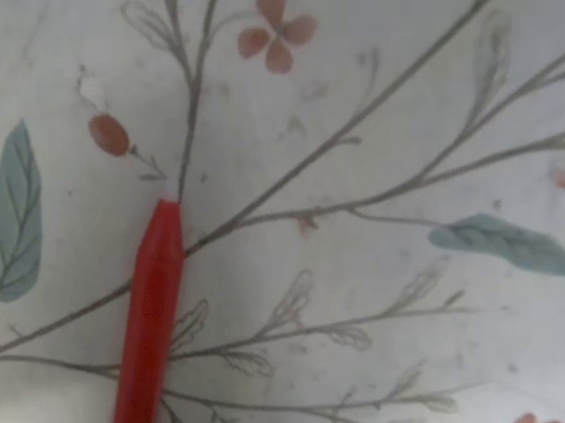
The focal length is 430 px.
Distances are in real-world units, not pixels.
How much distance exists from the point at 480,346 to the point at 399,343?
0.02 metres

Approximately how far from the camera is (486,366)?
10.5 centimetres

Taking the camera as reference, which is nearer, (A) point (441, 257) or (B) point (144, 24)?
(B) point (144, 24)

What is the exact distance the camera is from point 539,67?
3.66 inches

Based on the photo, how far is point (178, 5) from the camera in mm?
75

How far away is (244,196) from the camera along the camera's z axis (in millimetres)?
84

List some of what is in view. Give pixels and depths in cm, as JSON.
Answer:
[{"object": "red stylus", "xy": [144, 356], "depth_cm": 8.1}]

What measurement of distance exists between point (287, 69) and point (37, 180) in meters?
0.05

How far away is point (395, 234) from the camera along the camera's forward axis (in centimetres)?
9.3

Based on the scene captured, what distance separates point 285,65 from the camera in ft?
0.27

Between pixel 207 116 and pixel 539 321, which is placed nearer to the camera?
pixel 207 116

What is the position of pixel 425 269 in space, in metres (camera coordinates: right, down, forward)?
(0.027, 0.012, 0.097)

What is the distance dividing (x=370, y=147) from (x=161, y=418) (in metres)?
0.07

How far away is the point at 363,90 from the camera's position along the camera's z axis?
8.6 cm

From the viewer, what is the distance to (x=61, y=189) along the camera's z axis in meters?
0.07

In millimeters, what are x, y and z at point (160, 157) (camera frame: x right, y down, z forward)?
(-23, -9, 78)

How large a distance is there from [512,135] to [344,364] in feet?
0.17

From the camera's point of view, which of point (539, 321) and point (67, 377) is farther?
point (539, 321)
